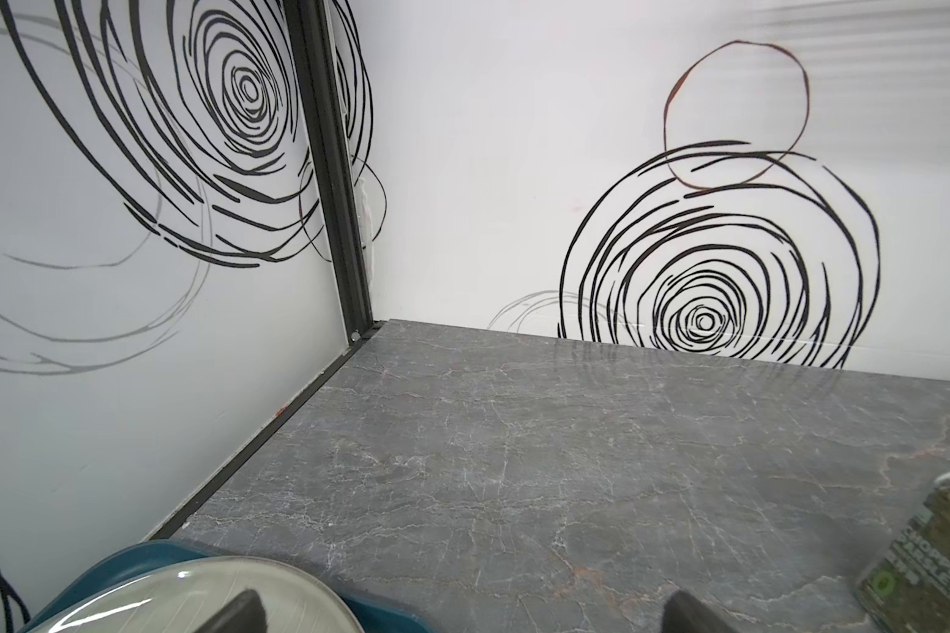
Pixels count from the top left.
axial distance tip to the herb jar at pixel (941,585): 5.9 cm
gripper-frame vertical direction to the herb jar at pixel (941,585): Down
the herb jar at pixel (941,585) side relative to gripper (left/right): Right
